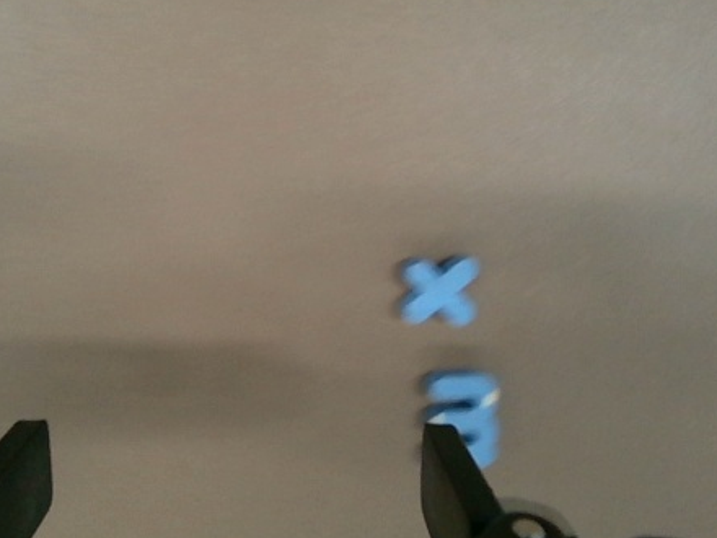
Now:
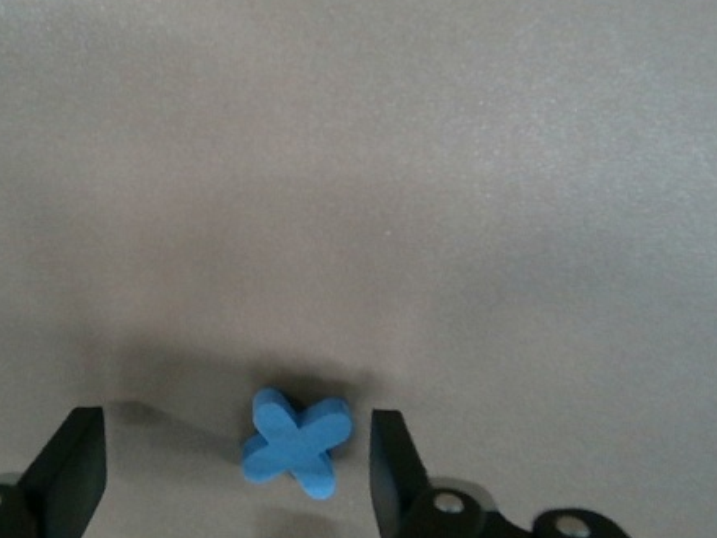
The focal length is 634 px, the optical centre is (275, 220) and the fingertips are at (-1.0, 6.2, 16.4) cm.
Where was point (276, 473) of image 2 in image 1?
[430, 312]
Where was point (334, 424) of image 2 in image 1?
[466, 267]
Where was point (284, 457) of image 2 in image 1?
[432, 302]
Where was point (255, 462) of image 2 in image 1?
[413, 308]
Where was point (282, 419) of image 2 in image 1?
[426, 274]
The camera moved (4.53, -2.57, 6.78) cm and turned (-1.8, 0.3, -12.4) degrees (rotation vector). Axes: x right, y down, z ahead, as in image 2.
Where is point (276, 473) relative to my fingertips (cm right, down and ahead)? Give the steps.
Same point in image 1: (430, 312)
Lens distortion: small
With the camera's turn undone = (430, 312) rotated by (1.8, -0.3, 12.4) degrees = (405, 322)
Shift in y = 322 - 473 = -151 px
Pixels from centre = 322 - 220 = 102 px
Depth = (focal length * move down - pixels from centre * move ahead) / shift = (634 * (-2.57) - 102 * 6.78) / (-151) = (-1629.38 - 691.56) / (-151) = -2320.94 / (-151) = 15.4 cm
Right of the camera = (x - centre x) * depth / focal length = (276 - 275) * 15.4 / 634 = 0.0 cm
Down from the camera = (y - centre y) * depth / focal length = (473 - 220) * 15.4 / 634 = 6.1 cm
Offset = (right, down, depth) - fingertips = (0.0, 6.1, 15.4) - (-1.0, 6.2, 16.4) = (1.0, -0.1, -1.0) cm
If I closed now, would that point be between the fingertips? yes
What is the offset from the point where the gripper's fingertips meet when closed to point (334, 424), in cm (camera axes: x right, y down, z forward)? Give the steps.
Same point in image 1: (466, 267)
Lens distortion: small
With the camera's turn undone = (466, 267) rotated by (1.8, -0.3, 12.4) degrees = (450, 286)
Shift in y = 286 - 424 = -138 px
Pixels from centre = 286 - 220 = 66 px
Depth = (focal length * move down - pixels from centre * move ahead) / shift = (634 * (-2.57) - 66 * 6.78) / (-138) = (-1629.38 - 447.48) / (-138) = -2076.86 / (-138) = 15.0 cm
Right of the camera = (x - centre x) * depth / focal length = (334 - 275) * 15.0 / 634 = 1.4 cm
Down from the camera = (y - centre y) * depth / focal length = (424 - 220) * 15.0 / 634 = 4.8 cm
Offset = (right, down, depth) - fingertips = (1.4, 4.8, 15.0) - (-1.0, 6.2, 16.4) = (2.4, -1.4, -1.4) cm
If I closed now, would that point be between the fingertips? maybe
